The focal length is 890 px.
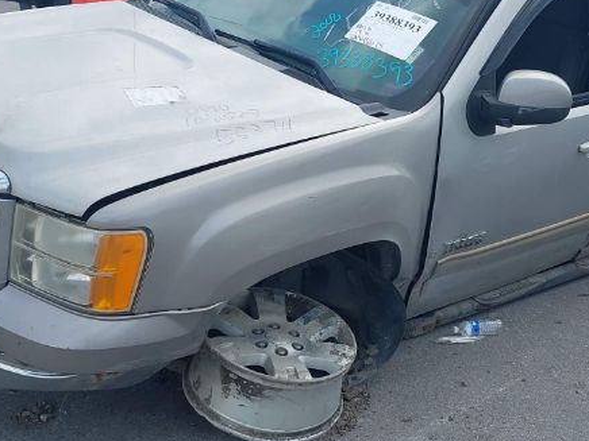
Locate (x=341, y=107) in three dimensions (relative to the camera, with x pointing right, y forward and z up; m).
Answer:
(0.17, 3.14, 0.40)

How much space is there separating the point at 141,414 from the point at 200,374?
13.9 inches

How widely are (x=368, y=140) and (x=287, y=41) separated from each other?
0.81 meters

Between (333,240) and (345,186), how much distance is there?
0.19 m

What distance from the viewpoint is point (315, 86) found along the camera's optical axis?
3282mm

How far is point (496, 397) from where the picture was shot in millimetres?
3669

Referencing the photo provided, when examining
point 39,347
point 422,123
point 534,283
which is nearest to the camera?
point 39,347

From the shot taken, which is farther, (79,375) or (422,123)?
(422,123)

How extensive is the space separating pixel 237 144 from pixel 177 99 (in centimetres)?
36

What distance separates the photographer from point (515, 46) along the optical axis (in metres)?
3.67

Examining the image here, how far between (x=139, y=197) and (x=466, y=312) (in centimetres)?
191

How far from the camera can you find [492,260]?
12.5 feet

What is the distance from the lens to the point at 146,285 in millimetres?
2631

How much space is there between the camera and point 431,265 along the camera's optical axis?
3.52 m

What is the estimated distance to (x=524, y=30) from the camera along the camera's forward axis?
359 cm

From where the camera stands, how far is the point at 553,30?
153 inches

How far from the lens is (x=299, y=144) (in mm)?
2889

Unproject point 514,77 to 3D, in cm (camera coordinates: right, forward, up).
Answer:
(81, 326, 53)

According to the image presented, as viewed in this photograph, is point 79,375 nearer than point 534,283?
Yes

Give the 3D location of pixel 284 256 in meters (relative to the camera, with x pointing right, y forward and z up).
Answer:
(-0.03, 2.89, -0.12)

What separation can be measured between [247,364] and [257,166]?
2.78ft

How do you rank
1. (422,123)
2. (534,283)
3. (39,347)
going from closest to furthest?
(39,347) → (422,123) → (534,283)
